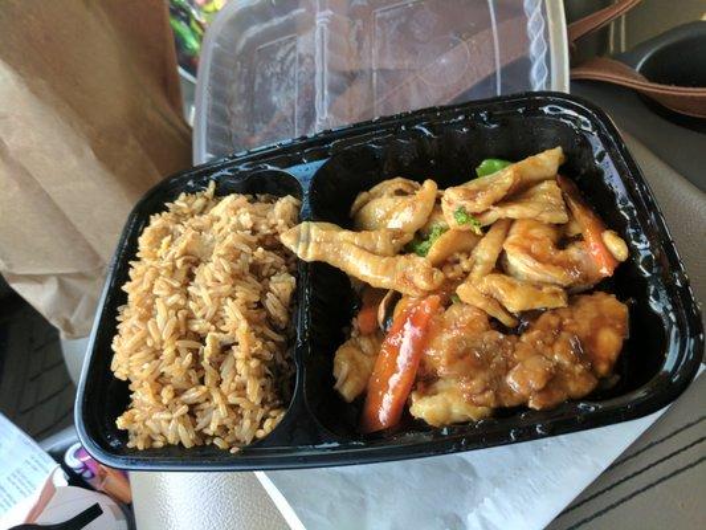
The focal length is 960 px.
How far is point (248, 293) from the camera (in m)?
0.356
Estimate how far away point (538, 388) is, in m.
0.318
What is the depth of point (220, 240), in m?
0.373
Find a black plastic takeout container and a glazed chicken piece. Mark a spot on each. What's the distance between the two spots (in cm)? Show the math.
Black plastic takeout container: pixel (330, 289), depth ≈ 37.2 cm
Glazed chicken piece: pixel (525, 357), depth ≈ 32.5 cm
Gap in the image plane ≈ 7.1 cm
Depth gap = 37.2 − 32.5 = 4.7 cm
Straight-line distance = √(gap in the image plane² + depth gap²) = √(7.1² + 4.7²) = 8.5 cm
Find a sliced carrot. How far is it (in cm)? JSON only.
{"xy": [398, 366], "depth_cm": 34.1}
